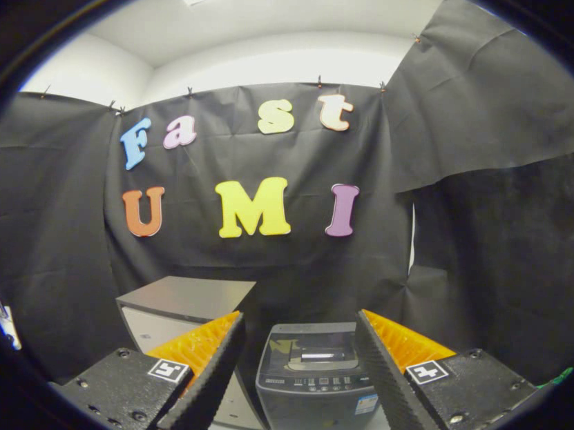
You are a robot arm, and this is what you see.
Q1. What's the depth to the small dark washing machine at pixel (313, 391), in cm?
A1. I'd estimate 39.8 cm.

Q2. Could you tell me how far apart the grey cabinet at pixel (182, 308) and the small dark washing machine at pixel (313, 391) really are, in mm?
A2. I get 437 mm.

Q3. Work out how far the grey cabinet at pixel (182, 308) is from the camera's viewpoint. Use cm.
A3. About 49.2 cm from the camera.

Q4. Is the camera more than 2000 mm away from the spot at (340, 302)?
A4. No

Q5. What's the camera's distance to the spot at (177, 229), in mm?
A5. Roughly 1102 mm.

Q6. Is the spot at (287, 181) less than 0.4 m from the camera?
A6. No

